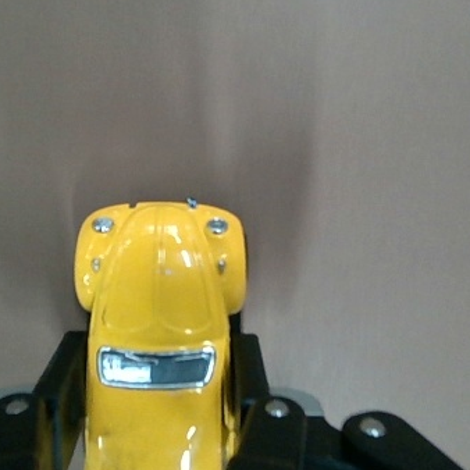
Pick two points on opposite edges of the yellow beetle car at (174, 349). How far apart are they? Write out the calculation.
Actual span ≈ 3.5 cm
Edge pixels: (88, 349), (228, 349)
Span in pixels = 228 - 88 = 140 px
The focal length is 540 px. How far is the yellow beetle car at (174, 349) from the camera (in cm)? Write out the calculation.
Distance from the camera = focal length * actual span / span in pixels = 540 * 3.5 / 140 = 13.5 cm
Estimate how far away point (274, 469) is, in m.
0.091
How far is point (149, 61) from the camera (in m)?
0.151
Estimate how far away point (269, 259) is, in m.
0.159
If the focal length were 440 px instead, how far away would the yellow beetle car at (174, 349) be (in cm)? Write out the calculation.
Distance from the camera = focal length * actual span / span in pixels = 440 * 3.5 / 140 = 11.0 cm
